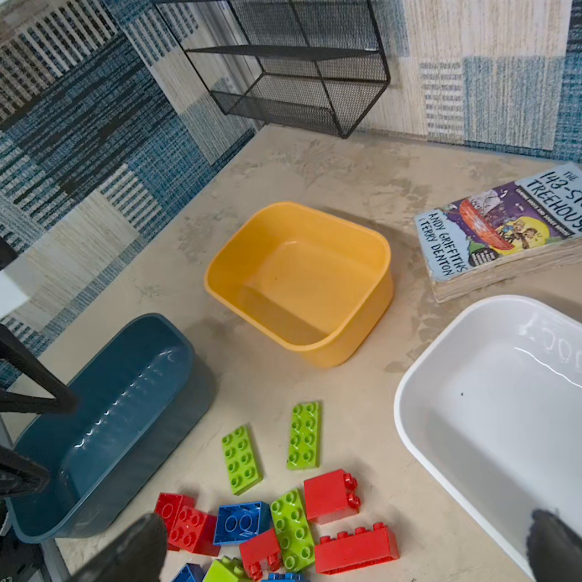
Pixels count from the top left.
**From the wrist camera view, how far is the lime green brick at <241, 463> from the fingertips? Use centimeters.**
34.9 cm.

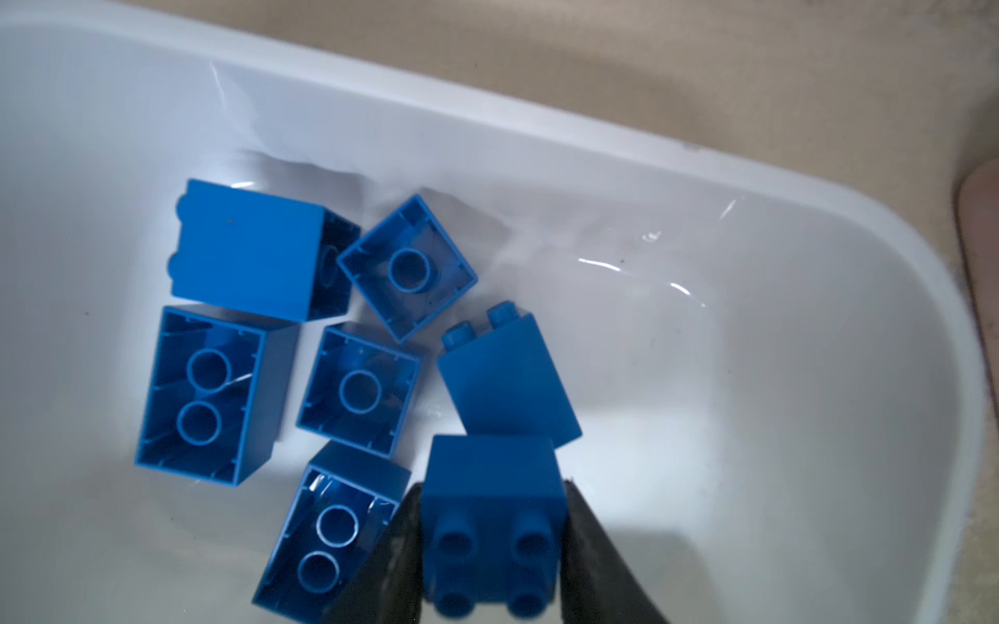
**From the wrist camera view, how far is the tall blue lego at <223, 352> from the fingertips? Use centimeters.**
9.6 cm.

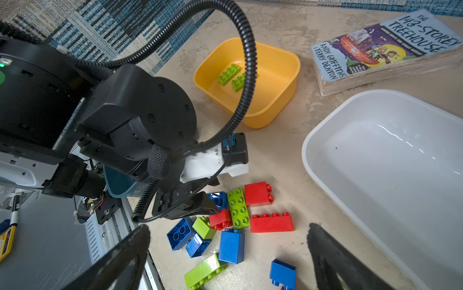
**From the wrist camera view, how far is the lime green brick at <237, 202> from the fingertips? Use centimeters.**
21.6 cm.

